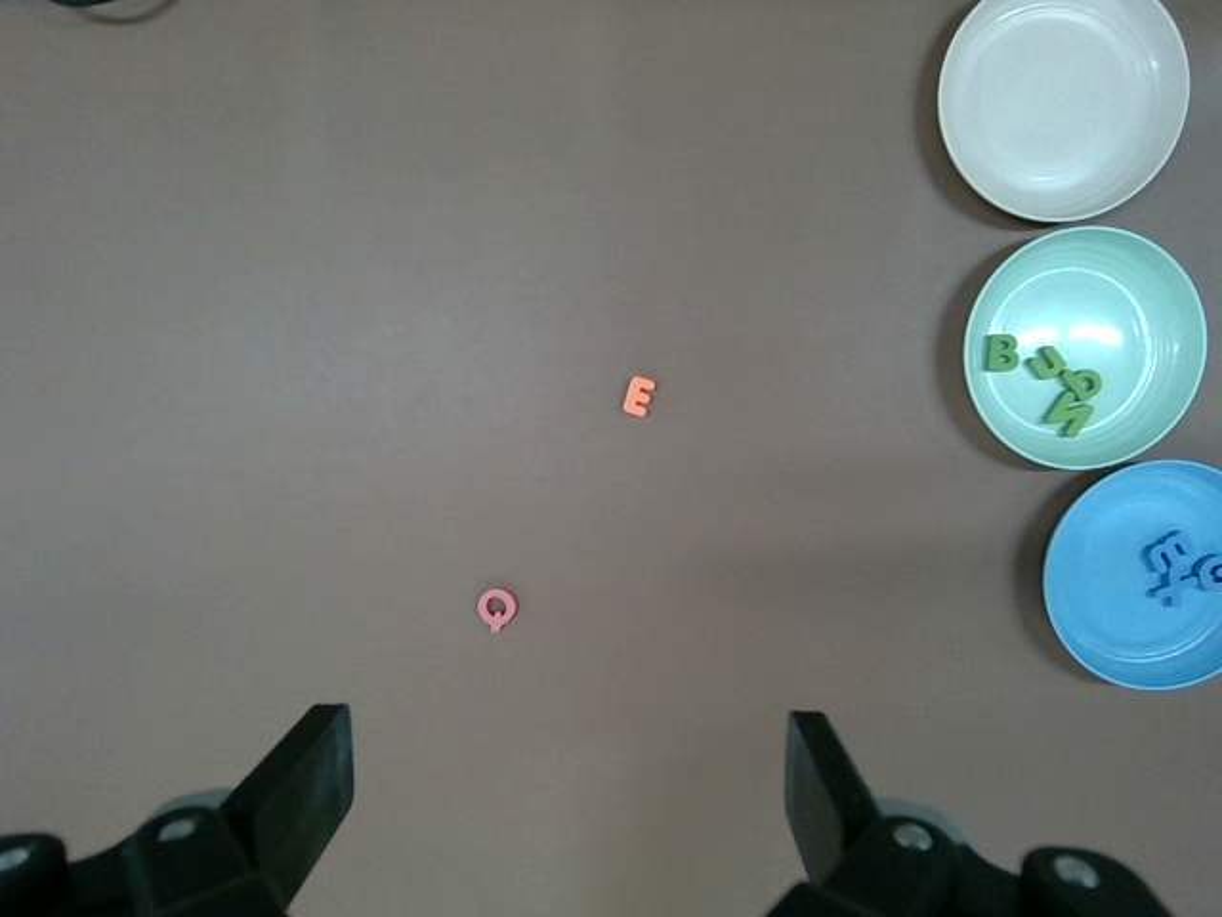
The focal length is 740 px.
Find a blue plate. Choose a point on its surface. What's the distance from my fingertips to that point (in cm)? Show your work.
Where the fingertips would meet: at (570, 746), depth ≈ 16.4 cm
Blue plate: at (1135, 549), depth ≈ 63.4 cm
Ahead = object depth - fingertip depth = 63.4 - 16.4 = 47.0 cm
Right of the fingertips ≈ 45.8 cm
Down from the fingertips ≈ 0.9 cm
Total distance = √(ahead² + right² + down²) = √(47.0² + 45.8² + 0.9²) = 65.6 cm
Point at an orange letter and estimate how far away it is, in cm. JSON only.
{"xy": [638, 396], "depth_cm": 63.1}
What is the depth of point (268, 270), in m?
0.634
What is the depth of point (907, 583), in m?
0.648
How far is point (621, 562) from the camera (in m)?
0.651
